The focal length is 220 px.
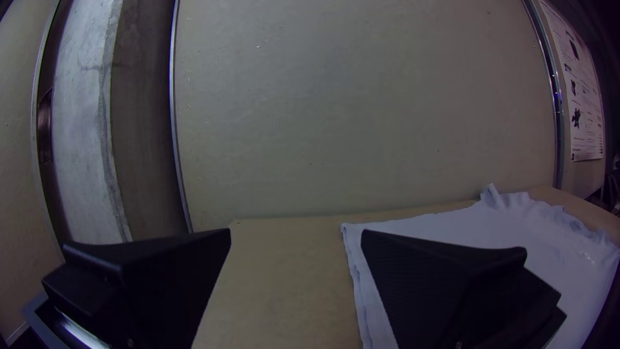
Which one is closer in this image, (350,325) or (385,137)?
(350,325)

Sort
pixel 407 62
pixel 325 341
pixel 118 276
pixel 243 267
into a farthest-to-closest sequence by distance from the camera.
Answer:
pixel 407 62 > pixel 243 267 > pixel 325 341 > pixel 118 276

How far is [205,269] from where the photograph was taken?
0.252ft

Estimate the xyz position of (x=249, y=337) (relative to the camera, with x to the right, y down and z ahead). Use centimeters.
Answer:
(-5.0, 17.3, 19.2)

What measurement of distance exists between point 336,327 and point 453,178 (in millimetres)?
555

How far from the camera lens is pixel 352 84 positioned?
1.714 ft

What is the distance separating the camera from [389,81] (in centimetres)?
51.0

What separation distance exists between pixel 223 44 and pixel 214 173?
0.372m

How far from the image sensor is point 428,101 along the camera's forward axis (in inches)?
19.91

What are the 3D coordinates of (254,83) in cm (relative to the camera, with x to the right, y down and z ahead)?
(-10.8, -24.6, 54.1)

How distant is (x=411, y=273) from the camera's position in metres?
0.063

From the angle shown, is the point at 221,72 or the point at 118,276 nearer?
the point at 118,276

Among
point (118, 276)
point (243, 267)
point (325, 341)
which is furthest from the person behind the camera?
point (243, 267)

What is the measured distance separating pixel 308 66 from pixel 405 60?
270 millimetres

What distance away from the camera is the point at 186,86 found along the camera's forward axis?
55.4 cm

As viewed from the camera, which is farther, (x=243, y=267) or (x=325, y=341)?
(x=243, y=267)

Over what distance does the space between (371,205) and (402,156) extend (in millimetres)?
153

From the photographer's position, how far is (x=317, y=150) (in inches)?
22.13

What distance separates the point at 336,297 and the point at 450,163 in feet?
1.683

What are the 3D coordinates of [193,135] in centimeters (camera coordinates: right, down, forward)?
(-29.1, -11.9, 58.0)

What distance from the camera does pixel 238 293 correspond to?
27.0cm

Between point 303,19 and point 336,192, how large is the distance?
1.585 feet

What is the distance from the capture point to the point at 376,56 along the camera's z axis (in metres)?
0.501
